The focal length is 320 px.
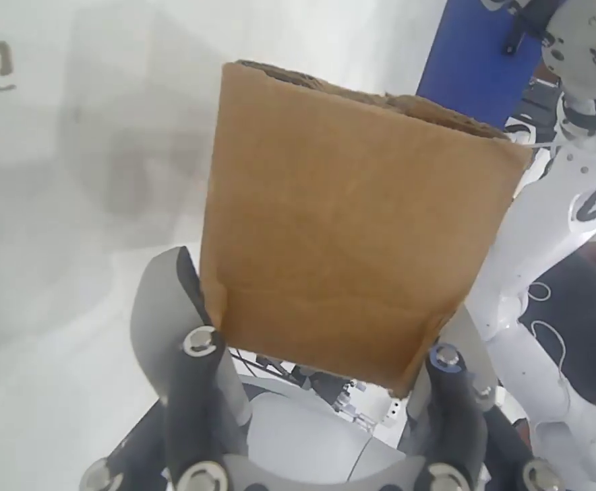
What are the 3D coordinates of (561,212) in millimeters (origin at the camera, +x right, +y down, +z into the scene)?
(283, -37, 322)

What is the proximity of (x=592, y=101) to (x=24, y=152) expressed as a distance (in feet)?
1.13

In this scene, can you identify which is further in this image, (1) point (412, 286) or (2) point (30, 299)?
(2) point (30, 299)

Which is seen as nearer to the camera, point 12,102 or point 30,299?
point 12,102

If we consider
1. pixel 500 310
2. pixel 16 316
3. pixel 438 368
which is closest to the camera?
pixel 438 368

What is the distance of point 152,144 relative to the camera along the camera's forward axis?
13.7 centimetres

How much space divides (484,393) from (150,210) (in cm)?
14.6

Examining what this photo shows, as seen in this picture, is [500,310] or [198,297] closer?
[198,297]

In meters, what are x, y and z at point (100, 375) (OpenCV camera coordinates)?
(-0.100, 0.066, 0.163)

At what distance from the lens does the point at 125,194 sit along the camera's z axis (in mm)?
135

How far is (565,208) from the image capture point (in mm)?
317

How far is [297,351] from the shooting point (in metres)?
0.10

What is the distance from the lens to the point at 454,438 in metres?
0.06

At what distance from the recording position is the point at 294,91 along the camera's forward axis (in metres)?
0.08

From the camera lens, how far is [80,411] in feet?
0.52

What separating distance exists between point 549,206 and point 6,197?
43.1 cm

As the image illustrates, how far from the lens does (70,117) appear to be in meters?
0.11

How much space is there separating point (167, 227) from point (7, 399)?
94mm

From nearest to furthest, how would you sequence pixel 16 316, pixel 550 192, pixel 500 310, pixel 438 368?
pixel 438 368
pixel 16 316
pixel 550 192
pixel 500 310

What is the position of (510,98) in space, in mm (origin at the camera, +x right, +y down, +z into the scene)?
(352, -246, 519)

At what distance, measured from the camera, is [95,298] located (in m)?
0.14

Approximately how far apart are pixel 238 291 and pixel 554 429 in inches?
24.34

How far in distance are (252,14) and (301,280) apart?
13.0cm
